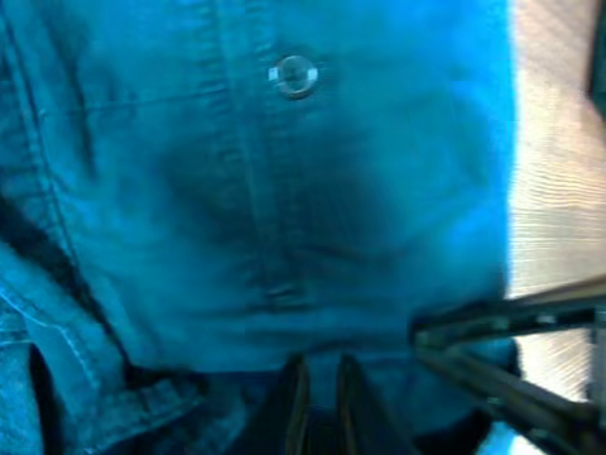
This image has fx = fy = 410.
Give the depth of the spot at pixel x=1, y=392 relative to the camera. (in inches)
4.4 inches.
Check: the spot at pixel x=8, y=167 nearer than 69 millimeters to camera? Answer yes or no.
No.
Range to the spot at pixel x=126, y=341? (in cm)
12.7 centimeters.
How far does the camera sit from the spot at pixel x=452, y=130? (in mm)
161 millimeters.
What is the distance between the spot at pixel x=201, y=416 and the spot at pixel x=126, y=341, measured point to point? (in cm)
3.6 centimeters.
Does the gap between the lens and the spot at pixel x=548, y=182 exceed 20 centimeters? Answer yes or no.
Yes.
